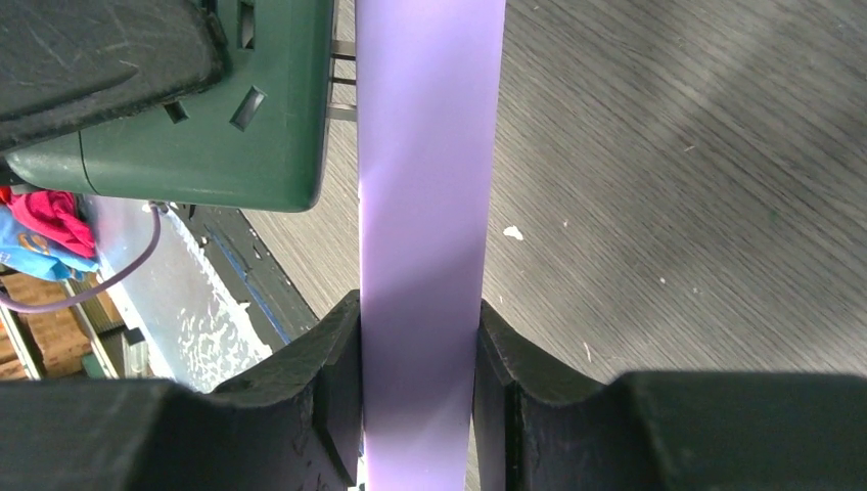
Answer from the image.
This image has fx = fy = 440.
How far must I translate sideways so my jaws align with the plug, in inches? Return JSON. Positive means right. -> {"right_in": -1.4}
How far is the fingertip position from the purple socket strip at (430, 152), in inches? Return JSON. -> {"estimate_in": 2.5}
